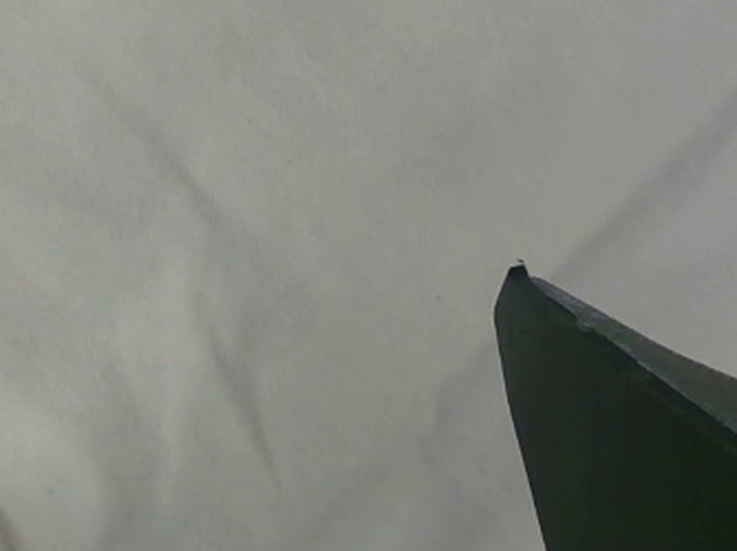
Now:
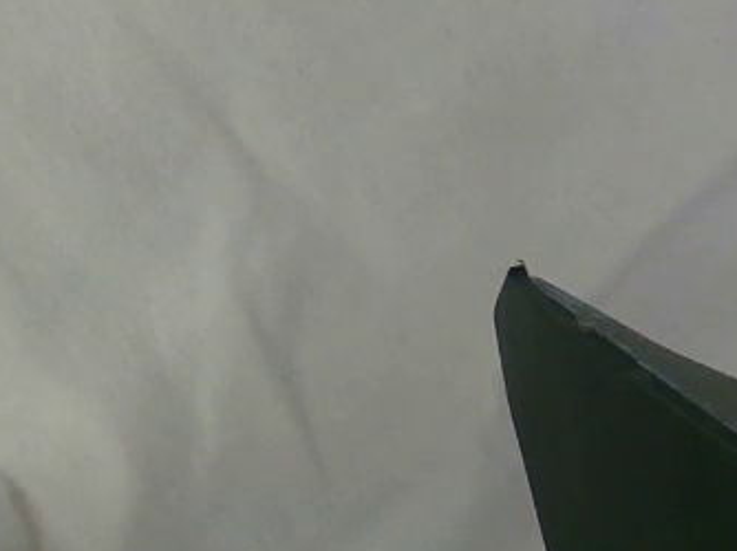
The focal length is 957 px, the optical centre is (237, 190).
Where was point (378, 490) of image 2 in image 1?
[330, 500]
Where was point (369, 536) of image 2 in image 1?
[323, 543]
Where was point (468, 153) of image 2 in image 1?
[402, 192]
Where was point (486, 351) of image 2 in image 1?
[423, 370]
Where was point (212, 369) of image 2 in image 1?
[177, 393]
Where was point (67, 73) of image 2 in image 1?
[40, 126]
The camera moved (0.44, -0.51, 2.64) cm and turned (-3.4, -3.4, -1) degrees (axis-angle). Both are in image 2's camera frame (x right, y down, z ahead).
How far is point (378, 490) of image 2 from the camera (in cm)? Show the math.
In image 1: (330, 500)
Lens distortion: small
Without the rotation = (330, 500) rotated by (3.4, 3.4, 1) degrees = (381, 442)
Shift in y = 442 − 490 = -48 px
Pixels from centre = 442 − 190 = 252 px
Depth = (focal length × move down − pixels from centre × move ahead) / shift = (957 × (-0.51) − 252 × 2.64) / (-48) = (-488.07 − 665.28) / (-48) = -1153.35 / (-48) = 24.0 cm
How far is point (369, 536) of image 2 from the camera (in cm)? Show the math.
In image 1: (323, 543)
Lens distortion: small
Without the rotation = (323, 543) rotated by (3.4, 3.4, 1) degrees = (373, 484)
Shift in y = 484 − 536 = -52 px
Pixels from centre = 484 − 190 = 294 px
Depth = (focal length × move down − pixels from centre × move ahead) / shift = (957 × (-0.51) − 294 × 2.64) / (-52) = (-488.07 − 776.16) / (-52) = -1264.23 / (-52) = 24.3 cm
